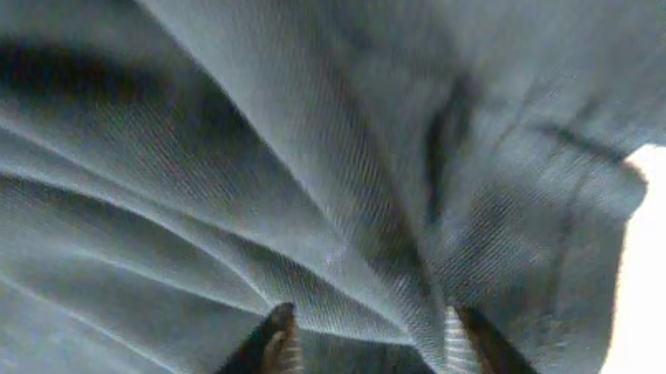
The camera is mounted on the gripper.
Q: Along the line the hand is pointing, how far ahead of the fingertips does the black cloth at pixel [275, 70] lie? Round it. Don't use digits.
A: Three centimetres.
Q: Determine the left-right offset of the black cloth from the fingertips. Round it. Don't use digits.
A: Two centimetres to the left.
